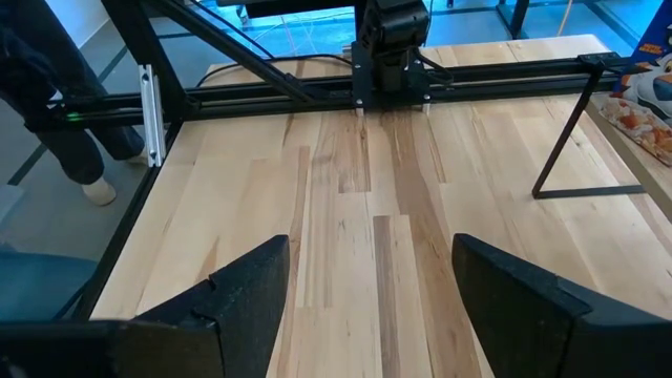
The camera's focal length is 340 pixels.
**Question:** How far does the TCP still need to travel forward to reach the level of the blue cereal box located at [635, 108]? Spell it out.
**Answer:** Nineteen centimetres

**Question:** With depth held fixed, what translation aligns the gripper with the blue cereal box? Spell it out.
**Answer:** Right by twenty-three centimetres; up by two centimetres

